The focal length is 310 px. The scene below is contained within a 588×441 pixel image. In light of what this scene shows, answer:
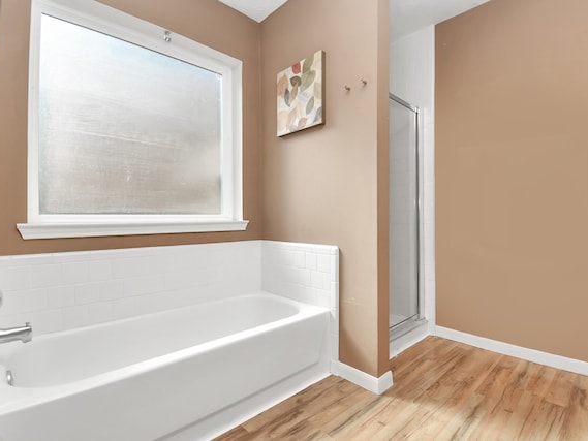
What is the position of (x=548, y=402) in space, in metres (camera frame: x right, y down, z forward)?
(1.39, 0.99, 1.64)

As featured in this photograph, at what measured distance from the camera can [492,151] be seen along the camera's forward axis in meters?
2.30

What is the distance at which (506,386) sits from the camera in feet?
5.92

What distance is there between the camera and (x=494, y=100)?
2.29 m

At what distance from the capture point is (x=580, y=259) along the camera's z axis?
1928 mm

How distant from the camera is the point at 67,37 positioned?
6.09 ft

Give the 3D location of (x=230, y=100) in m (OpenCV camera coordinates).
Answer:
(-0.50, -0.95, 2.49)

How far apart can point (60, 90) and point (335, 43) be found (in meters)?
1.65

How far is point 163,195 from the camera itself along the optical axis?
2194 millimetres

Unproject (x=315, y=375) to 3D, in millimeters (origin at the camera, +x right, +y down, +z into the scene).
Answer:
(138, 965, 1929)

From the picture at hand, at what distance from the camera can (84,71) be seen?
6.26ft

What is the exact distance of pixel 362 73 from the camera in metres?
1.84

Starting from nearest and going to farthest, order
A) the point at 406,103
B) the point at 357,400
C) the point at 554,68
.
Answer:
the point at 357,400
the point at 554,68
the point at 406,103

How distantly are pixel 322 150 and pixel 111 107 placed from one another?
1.36 metres

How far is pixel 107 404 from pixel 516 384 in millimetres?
2152

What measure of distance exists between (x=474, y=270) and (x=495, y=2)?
205 cm

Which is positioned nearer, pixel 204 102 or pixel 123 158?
pixel 123 158

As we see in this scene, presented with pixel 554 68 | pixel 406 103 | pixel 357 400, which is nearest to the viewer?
pixel 357 400

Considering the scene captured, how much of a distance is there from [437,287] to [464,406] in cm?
113

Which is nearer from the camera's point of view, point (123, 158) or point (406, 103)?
point (123, 158)

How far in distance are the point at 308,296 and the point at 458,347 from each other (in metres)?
1.29

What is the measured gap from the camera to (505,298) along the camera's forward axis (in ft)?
7.39

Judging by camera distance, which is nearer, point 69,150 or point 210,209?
point 69,150
